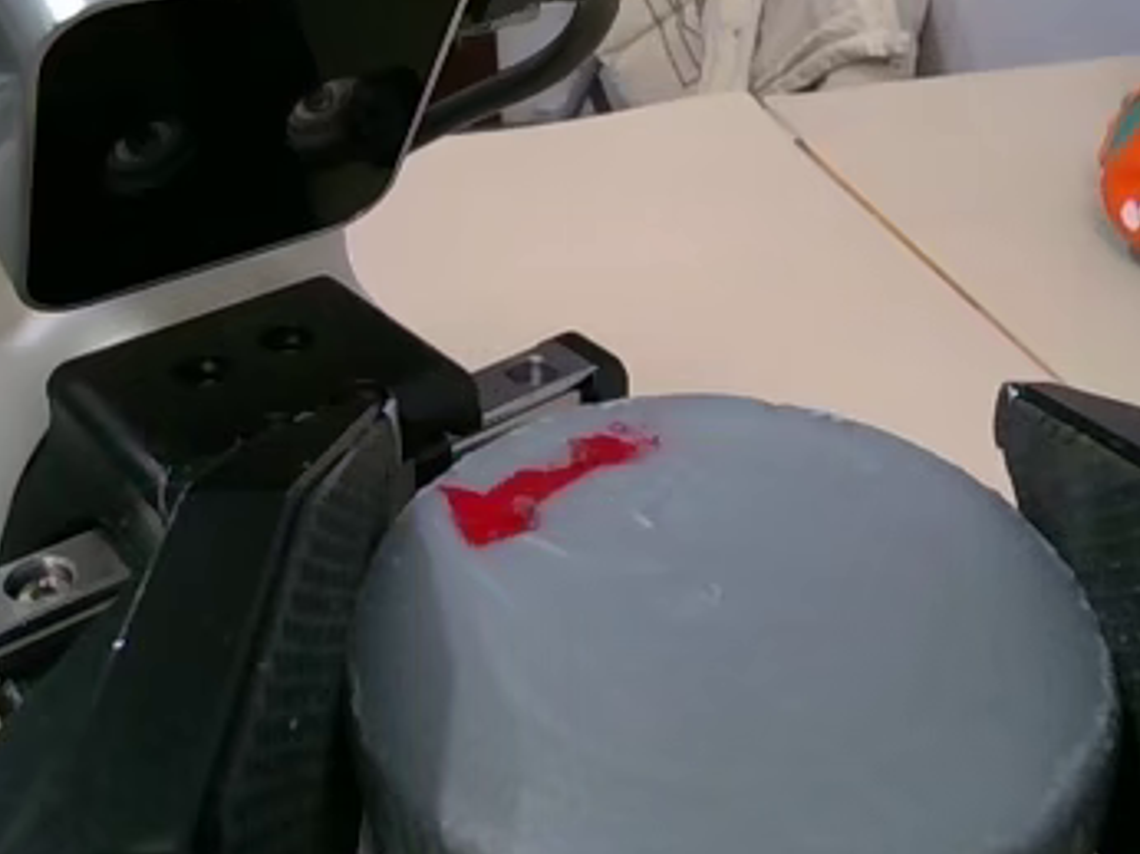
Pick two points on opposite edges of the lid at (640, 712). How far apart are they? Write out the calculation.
Physical size ≈ 4.3 cm
Endpoints: (358, 687), (1113, 755)
Apparent size = √((1113 − 358)² + (755 − 687)²) = 758 px
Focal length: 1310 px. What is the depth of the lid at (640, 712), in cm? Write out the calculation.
Depth = focal length × physical size / apparent size = 1310 × 4.3 / 758 = 7.4 cm
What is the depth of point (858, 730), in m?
0.071
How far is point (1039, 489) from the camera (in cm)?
9.4
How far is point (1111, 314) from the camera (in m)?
0.511
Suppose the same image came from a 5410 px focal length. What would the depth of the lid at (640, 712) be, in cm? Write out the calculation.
Depth = focal length × physical size / apparent size = 5410 × 4.3 / 758 = 30.7 cm
